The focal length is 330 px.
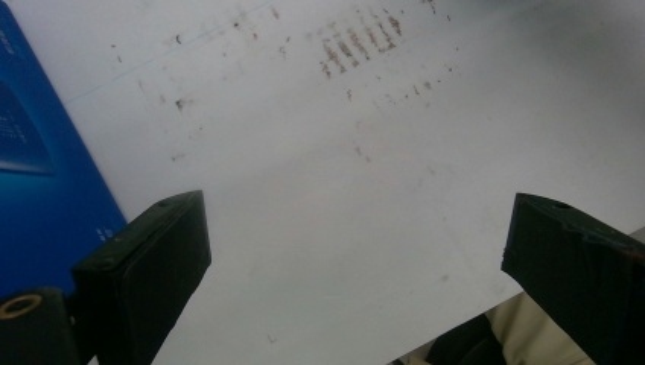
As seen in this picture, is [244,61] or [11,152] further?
[244,61]

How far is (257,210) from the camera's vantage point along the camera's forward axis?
0.865ft

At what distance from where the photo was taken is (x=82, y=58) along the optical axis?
0.256 meters

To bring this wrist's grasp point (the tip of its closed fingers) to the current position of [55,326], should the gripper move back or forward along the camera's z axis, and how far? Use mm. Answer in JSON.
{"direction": "back", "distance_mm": 60}

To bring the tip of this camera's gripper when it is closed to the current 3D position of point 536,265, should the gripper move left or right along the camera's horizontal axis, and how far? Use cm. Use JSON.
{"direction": "right", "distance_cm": 4.5}

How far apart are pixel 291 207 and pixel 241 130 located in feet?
0.240

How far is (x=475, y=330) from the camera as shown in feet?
1.657

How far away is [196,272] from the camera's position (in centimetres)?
9.3

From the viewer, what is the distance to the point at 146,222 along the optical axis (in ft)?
0.258

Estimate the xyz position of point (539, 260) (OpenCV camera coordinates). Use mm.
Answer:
(54, 20, 83)

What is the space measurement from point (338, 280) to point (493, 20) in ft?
0.809

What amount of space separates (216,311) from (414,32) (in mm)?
275

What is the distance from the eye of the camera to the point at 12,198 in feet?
0.560

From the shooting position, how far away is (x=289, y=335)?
26.7 cm

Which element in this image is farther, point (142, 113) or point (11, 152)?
point (142, 113)

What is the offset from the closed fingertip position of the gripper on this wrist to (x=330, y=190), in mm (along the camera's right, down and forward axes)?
(-3, -1, 152)

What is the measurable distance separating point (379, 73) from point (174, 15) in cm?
16.8

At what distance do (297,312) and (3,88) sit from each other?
24.8 centimetres

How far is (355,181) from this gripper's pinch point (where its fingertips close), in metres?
0.153

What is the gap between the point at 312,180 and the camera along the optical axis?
265 mm

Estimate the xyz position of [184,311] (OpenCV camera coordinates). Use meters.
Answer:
(-0.110, 0.102, 0.263)

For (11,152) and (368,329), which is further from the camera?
(368,329)

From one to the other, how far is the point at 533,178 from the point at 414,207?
0.102 m

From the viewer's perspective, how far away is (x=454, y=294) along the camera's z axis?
0.887 feet

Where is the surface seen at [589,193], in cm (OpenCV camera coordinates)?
(22.2, 0.9, 27.2)
